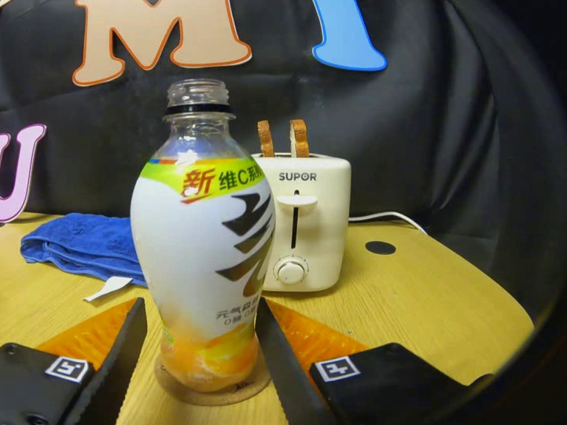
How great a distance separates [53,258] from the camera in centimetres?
22.5

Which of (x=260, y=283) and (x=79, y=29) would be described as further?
(x=79, y=29)

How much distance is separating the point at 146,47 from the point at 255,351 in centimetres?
56.9

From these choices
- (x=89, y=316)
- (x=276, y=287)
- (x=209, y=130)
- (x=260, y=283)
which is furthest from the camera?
(x=276, y=287)

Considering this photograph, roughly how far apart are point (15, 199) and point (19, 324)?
0.460 m

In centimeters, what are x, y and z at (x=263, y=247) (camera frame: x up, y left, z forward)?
(-1.5, 0.7, 9.6)

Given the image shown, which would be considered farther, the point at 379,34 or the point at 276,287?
the point at 379,34

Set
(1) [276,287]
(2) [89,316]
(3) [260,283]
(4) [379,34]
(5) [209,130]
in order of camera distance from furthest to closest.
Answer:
(4) [379,34] > (1) [276,287] > (2) [89,316] > (3) [260,283] > (5) [209,130]

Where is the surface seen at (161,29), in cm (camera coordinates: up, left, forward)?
(42.1, 20.7, 33.4)

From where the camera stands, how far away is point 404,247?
39.8 cm

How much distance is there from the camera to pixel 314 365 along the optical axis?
0.081m

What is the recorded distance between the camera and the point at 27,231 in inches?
12.84

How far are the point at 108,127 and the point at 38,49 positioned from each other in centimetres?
37.4

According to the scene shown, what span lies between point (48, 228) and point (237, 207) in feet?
1.264

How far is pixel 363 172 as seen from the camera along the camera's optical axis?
1.550ft

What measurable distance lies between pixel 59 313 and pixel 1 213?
20.85 inches

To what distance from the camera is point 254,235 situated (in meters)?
0.089

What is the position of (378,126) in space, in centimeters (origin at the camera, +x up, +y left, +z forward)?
(17.9, -19.7, 44.4)

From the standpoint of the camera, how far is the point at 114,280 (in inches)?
9.05

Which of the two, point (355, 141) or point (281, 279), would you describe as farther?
point (355, 141)

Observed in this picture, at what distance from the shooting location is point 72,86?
1.112ft

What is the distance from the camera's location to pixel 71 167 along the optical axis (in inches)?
16.23

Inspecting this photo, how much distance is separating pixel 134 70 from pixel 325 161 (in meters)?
0.434
